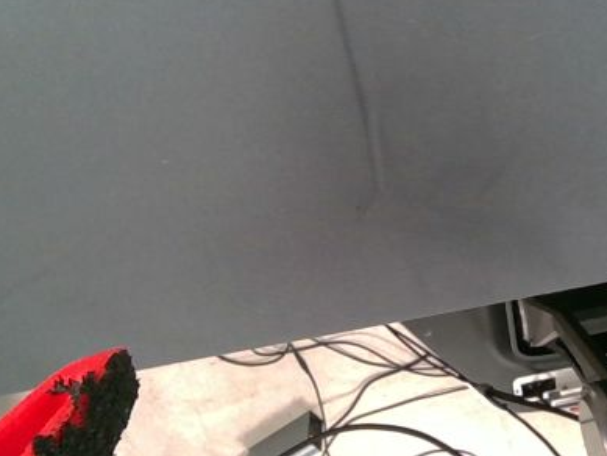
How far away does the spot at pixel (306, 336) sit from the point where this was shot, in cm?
29.4 centimetres or so.
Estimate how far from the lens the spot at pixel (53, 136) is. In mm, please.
Somewhere near 257 millimetres.
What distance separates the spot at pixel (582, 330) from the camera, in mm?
I'd say 723 millimetres.
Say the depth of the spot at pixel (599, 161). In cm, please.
The spot at pixel (599, 161) sits about 24.7 centimetres away.
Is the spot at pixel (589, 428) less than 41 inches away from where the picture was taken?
Yes.
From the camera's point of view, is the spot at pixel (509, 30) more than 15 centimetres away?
Yes.
